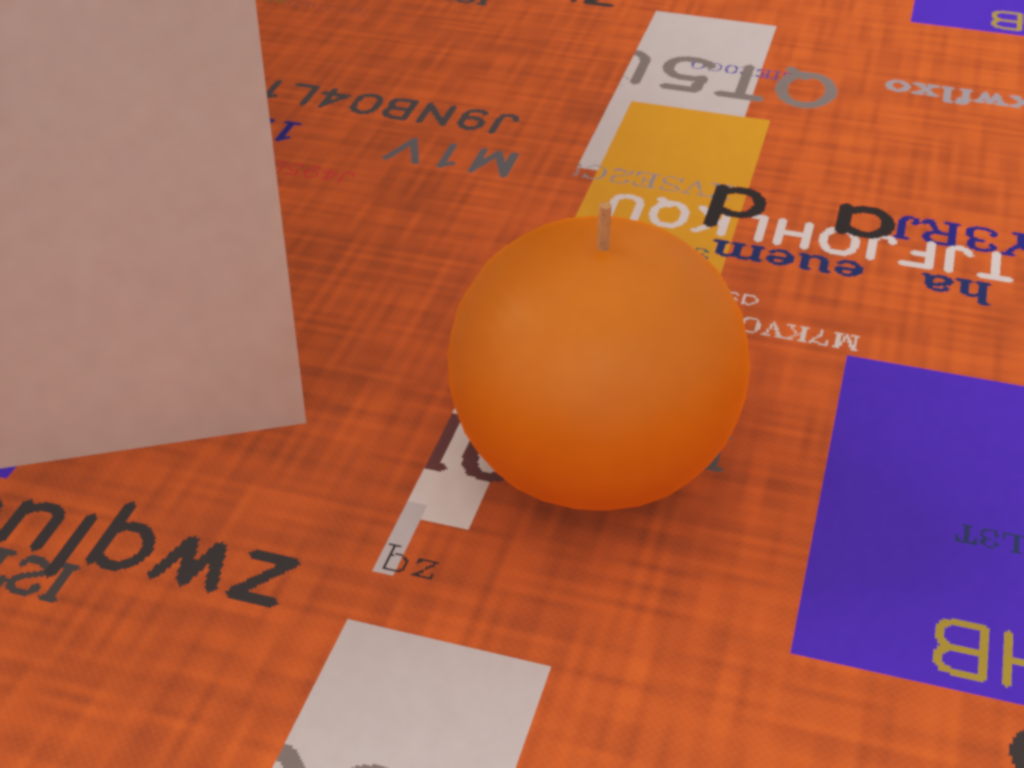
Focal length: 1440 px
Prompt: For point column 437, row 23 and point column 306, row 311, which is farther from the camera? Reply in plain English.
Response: Checking point column 437, row 23 against point column 306, row 311, the farther from the camera turns out to be point column 437, row 23.

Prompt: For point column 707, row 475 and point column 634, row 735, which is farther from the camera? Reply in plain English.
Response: Checking point column 707, row 475 against point column 634, row 735, the farther from the camera turns out to be point column 707, row 475.

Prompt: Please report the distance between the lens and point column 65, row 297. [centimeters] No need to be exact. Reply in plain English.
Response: Measured from the camera, point column 65, row 297 is 30 cm away.

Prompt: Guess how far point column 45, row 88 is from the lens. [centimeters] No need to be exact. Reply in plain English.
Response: Point column 45, row 88 is at a depth of 27 cm.

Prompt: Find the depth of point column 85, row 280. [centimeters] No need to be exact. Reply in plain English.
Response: The distance between the lens and point column 85, row 280 is 30 cm.

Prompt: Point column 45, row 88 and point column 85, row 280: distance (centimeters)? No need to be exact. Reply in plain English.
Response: The real-world distance between point column 45, row 88 and point column 85, row 280 is approximately 4 cm.

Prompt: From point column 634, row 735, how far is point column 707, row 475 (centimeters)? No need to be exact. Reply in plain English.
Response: The estimated distance from point column 707, row 475 to point column 634, row 735 is 7 cm.

